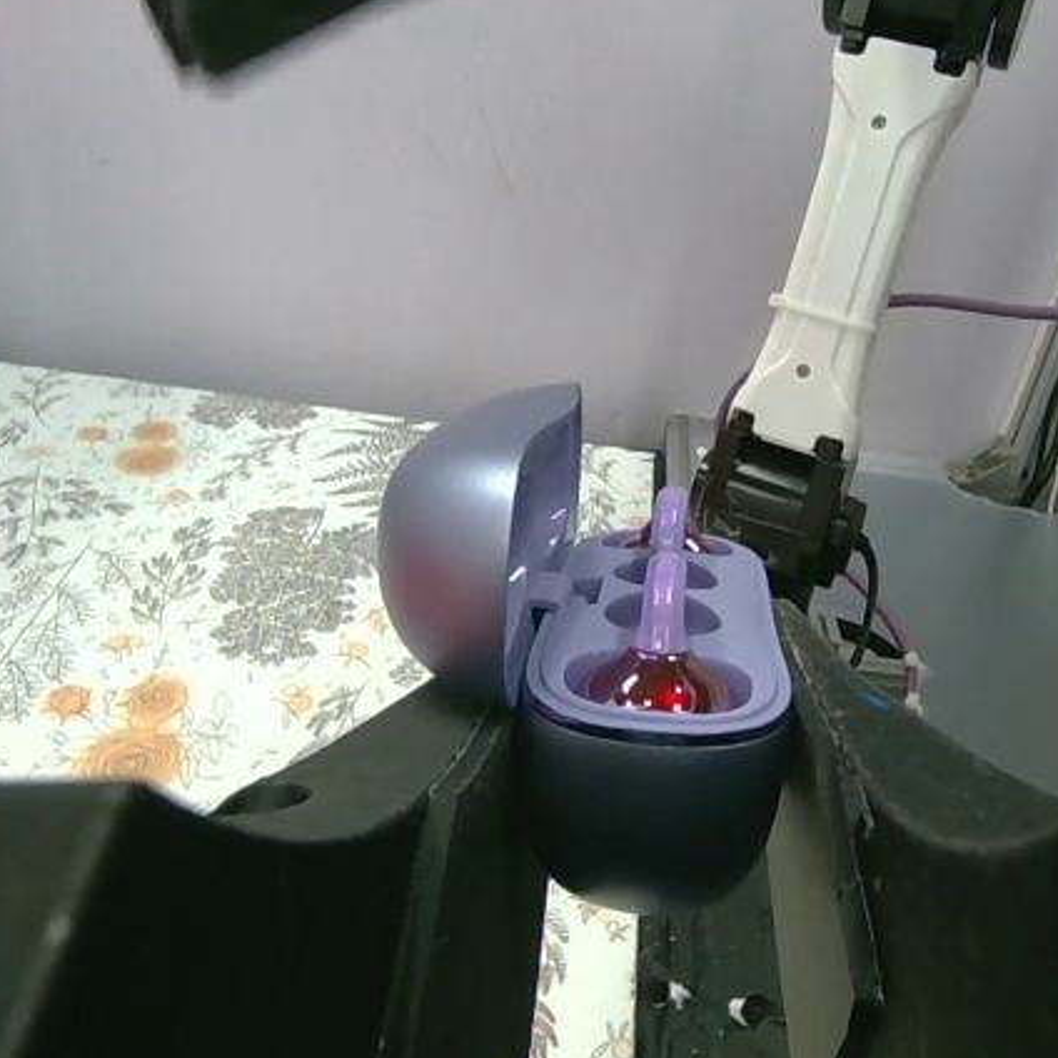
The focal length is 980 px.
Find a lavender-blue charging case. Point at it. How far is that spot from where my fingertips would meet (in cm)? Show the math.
Where the fingertips would meet: pixel (660, 614), depth: about 14.9 cm
Lavender-blue charging case: pixel (647, 804), depth: about 8.9 cm
Forward = object depth - fingertip depth = 8.9 - 14.9 = -6.0 cm
Right of the fingertips: about -0.1 cm
Down from the fingertips: about 1.0 cm
Total distance = sqrt(forward^2 + right^2 + down^2) = sqrt((-6.0)^2 + (-0.1)^2 + 1.0^2) = 6.1 cm
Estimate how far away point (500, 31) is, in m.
0.668
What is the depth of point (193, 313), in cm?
76.7
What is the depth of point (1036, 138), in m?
0.711
